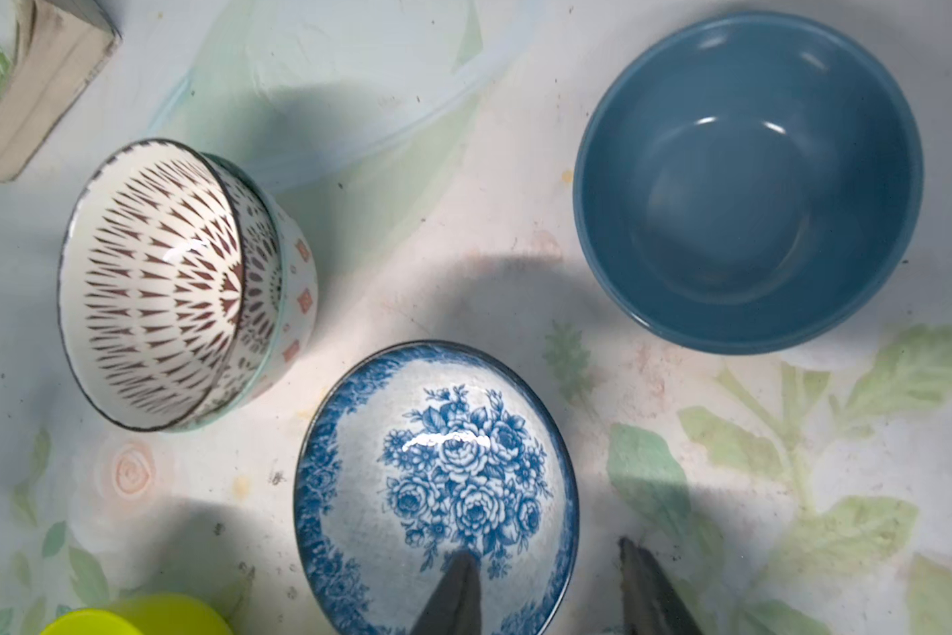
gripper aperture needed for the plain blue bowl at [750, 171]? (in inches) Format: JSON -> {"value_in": 4.6}
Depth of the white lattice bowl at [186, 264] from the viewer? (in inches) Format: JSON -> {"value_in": 9.2}
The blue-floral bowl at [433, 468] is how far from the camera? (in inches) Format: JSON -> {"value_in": 8.2}
